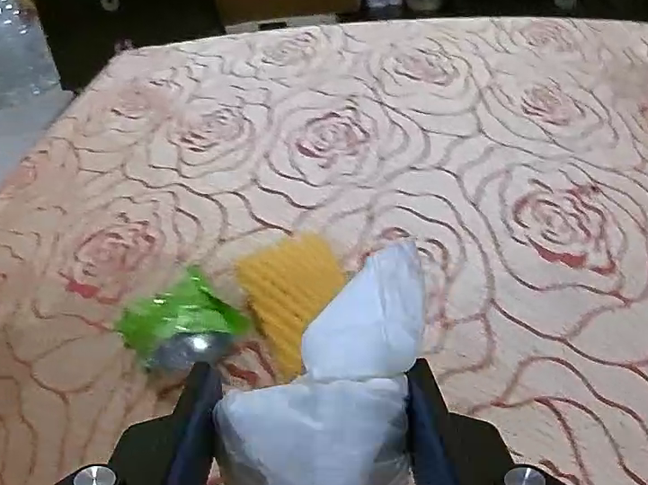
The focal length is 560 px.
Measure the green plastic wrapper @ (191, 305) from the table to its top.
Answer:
2.3cm.
